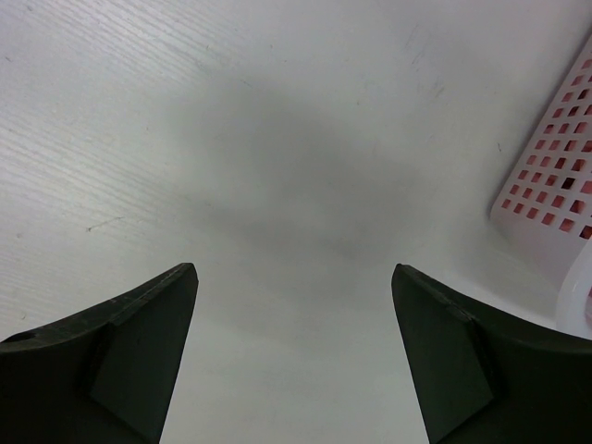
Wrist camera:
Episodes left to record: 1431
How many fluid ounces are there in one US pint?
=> 16 fluid ounces
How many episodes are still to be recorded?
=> 1431 episodes
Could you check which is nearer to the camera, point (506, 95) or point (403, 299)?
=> Point (403, 299).
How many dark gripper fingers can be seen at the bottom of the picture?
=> Two
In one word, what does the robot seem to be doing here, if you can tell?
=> Unclear
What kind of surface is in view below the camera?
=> A plain, pale grey surface
